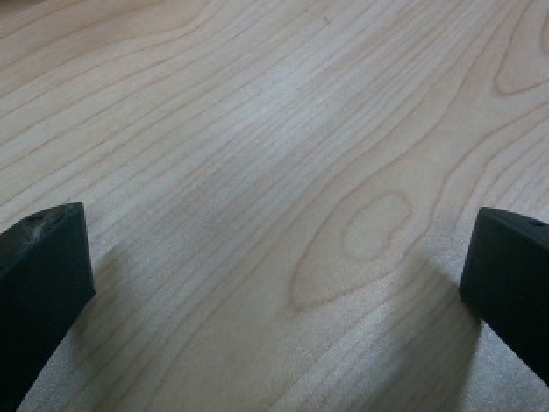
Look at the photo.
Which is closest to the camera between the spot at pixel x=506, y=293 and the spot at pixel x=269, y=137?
Comparing how far the spot at pixel x=506, y=293 and the spot at pixel x=269, y=137 are from the camera, the nearer is the spot at pixel x=506, y=293.
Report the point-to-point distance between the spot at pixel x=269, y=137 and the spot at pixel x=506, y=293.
The spot at pixel x=269, y=137 and the spot at pixel x=506, y=293 are 71 mm apart.
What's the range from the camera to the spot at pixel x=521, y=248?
The camera sees the spot at pixel x=521, y=248 at a depth of 74 mm.
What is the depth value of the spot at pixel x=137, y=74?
The spot at pixel x=137, y=74 lies at roughly 122 mm from the camera.
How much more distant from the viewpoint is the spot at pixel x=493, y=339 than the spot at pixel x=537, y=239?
Relative to the camera, the spot at pixel x=493, y=339 is deeper than the spot at pixel x=537, y=239 by 24 mm.
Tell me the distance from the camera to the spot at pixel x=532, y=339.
The spot at pixel x=532, y=339 is at a depth of 74 mm.
